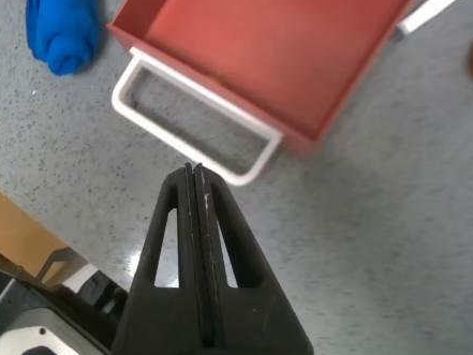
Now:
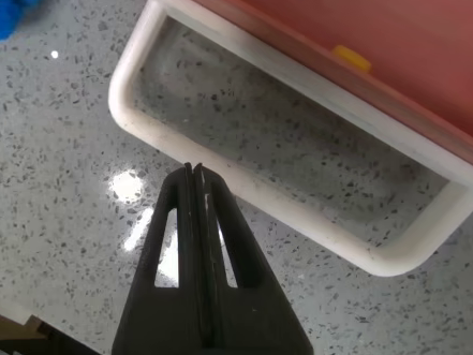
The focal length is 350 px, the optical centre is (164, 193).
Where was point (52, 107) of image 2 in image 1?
[86, 112]
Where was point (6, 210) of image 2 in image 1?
[51, 166]
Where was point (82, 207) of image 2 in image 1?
[93, 165]
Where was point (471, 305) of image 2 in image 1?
[308, 228]
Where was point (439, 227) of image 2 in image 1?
[261, 159]
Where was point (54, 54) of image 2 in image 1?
[91, 87]
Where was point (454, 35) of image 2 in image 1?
[278, 83]
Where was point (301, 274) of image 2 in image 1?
hidden
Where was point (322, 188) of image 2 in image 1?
[220, 156]
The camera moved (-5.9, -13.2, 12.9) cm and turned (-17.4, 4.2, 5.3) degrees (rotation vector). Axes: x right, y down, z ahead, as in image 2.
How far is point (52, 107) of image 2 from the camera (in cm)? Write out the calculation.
Same point in image 1: (86, 112)
Lens distortion: small
Corrected for the turn = (86, 112) rotated by (17.4, -4.2, -5.3) degrees = (33, -5)
Shift in y = -5 - 107 = -112 px
Pixels from centre = -5 - 193 = -198 px
Depth = (focal length * move down - pixels from centre * move ahead) / shift = (350 * (-13.2) - (-198) * 12.9) / (-112) = (-4620 - (-2554.2)) / (-112) = -2065.8 / (-112) = 18.4 cm
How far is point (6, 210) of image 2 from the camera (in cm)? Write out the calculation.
Same point in image 1: (51, 166)
Lens distortion: small
Corrected for the turn = (51, 166) rotated by (17.4, -4.2, -5.3) degrees = (5, 64)
Shift in y = 64 - 210 = -146 px
Pixels from centre = 64 - 193 = -129 px
Depth = (focal length * move down - pixels from centre * move ahead) / shift = (350 * (-13.2) - (-129) * 12.9) / (-146) = (-4620 - (-1664.1)) / (-146) = -2955.9 / (-146) = 20.2 cm
